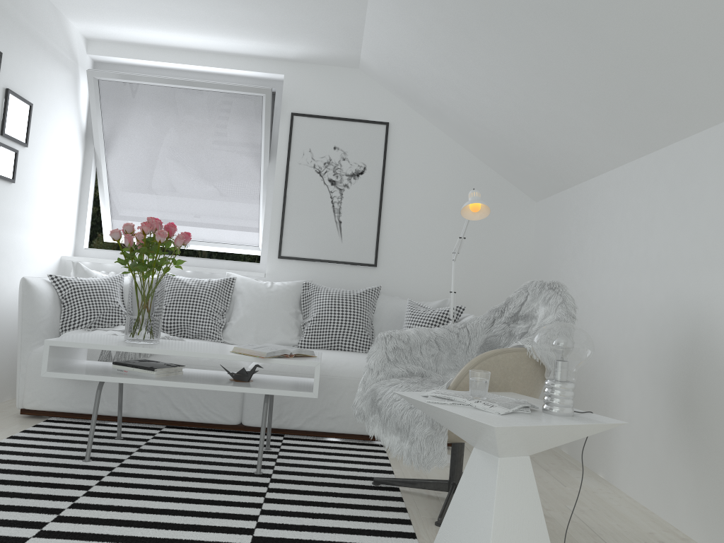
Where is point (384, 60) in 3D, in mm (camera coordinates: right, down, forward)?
(148, -1403, 4170)

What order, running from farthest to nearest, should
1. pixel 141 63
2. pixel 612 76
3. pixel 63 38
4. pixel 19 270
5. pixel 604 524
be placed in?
pixel 141 63 → pixel 63 38 → pixel 19 270 → pixel 612 76 → pixel 604 524

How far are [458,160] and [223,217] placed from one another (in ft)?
6.17

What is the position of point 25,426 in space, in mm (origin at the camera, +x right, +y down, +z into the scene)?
(-1738, 801, 3234)

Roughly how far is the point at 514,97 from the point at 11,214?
2.96 metres

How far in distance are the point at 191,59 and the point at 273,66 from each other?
1.94 feet

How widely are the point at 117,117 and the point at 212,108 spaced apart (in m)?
0.71

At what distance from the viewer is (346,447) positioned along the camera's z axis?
11.0 feet

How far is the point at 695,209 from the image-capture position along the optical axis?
259 cm

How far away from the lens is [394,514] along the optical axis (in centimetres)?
240

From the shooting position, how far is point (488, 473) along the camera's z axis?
1896 mm

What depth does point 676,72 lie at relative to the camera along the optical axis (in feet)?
7.80

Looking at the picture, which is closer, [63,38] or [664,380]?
[664,380]

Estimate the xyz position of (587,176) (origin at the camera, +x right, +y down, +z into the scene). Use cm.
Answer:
(133, -56, 369)

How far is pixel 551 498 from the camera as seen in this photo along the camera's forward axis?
110 inches

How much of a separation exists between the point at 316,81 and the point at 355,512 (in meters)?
3.23

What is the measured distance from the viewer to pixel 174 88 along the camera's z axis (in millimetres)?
4480

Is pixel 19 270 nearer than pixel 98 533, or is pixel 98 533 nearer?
pixel 98 533

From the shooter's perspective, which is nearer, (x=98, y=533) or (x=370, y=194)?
(x=98, y=533)

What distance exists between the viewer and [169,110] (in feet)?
14.9

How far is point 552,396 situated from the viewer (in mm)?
1887

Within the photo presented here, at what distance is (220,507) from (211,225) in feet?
9.91

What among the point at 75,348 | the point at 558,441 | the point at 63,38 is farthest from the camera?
the point at 63,38
